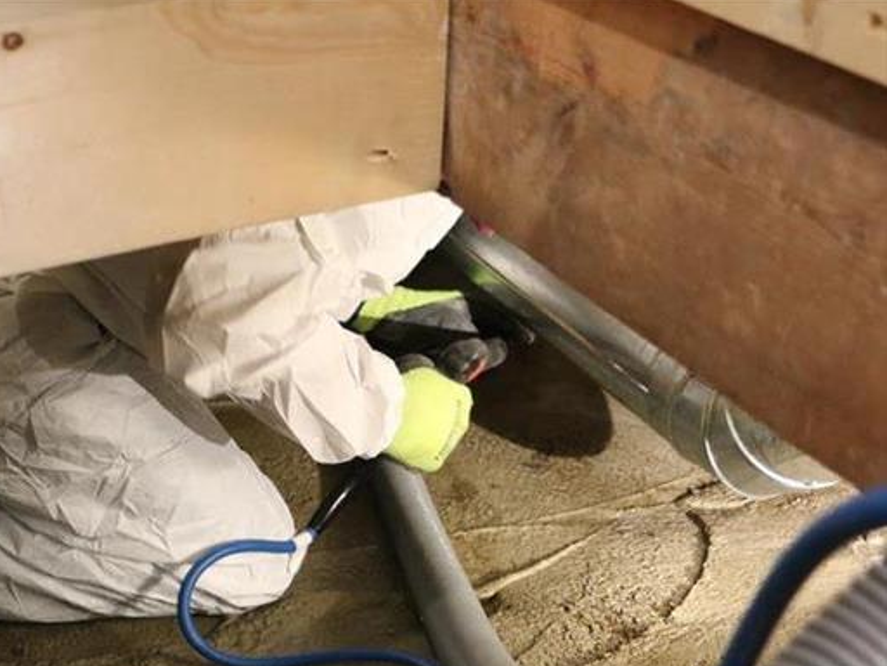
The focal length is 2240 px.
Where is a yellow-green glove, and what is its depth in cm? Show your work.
Pixel: (430, 420)
Edge pixels: (418, 469), (440, 375)
Span in pixels = √((440 − 418)² + (469 − 375)²) = 97 px
Real span ≈ 11.6 cm
Distance = focal length × real span ÷ span in pixels = 2240 × 11.6 ÷ 97 = 267.9 cm
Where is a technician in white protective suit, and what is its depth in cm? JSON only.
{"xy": [104, 424], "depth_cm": 248.4}
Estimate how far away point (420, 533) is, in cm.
261.1
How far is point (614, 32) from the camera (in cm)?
163.5
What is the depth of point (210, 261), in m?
2.294
